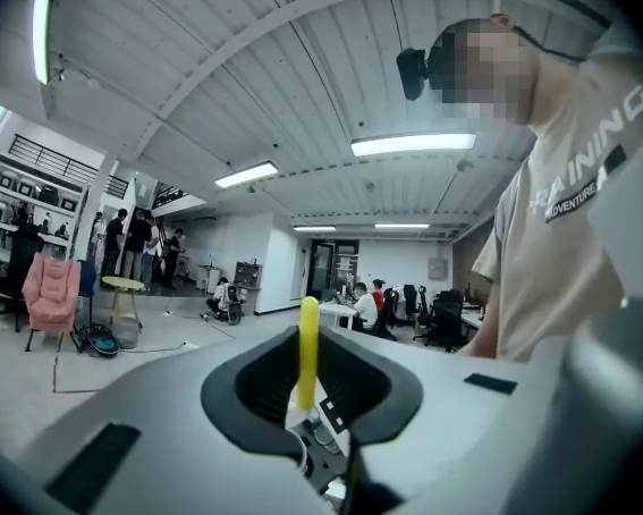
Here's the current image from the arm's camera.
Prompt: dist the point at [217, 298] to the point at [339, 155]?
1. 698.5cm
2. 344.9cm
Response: 2

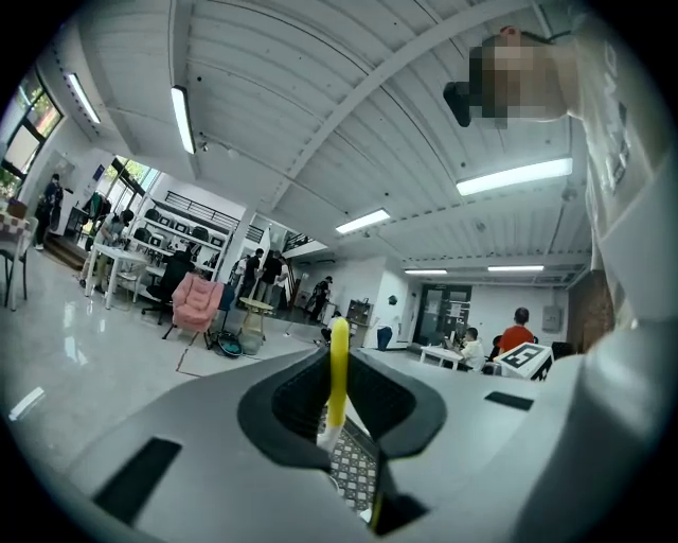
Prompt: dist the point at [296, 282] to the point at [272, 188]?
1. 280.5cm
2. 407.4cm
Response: 2

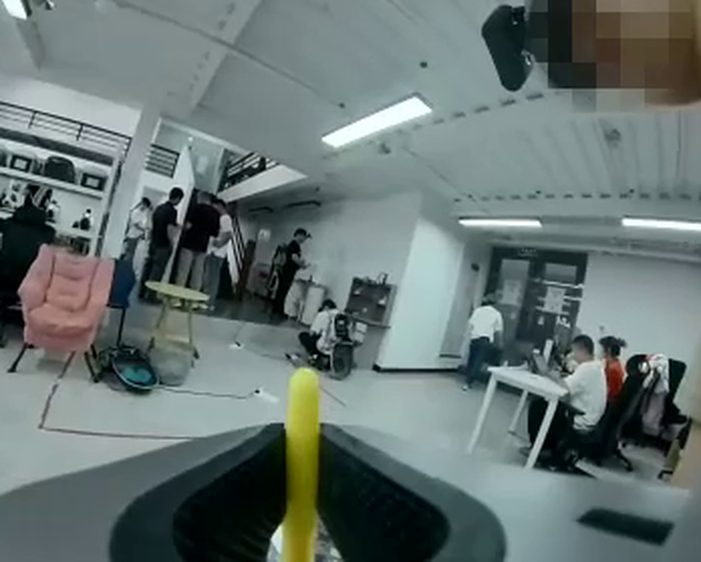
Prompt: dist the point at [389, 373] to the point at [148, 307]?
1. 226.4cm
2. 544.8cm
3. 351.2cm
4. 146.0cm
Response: 3

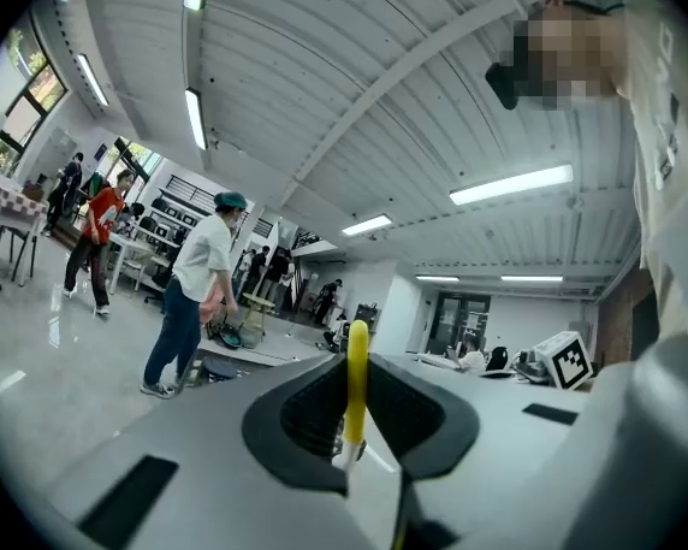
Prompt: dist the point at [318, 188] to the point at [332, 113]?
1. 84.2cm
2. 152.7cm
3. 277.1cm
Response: 2

